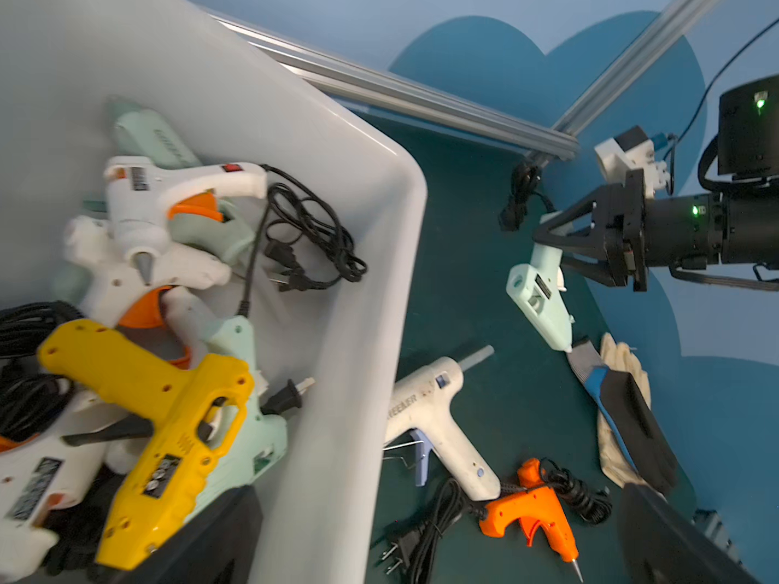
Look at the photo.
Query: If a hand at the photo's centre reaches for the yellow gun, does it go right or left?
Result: left
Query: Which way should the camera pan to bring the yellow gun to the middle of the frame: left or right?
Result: left
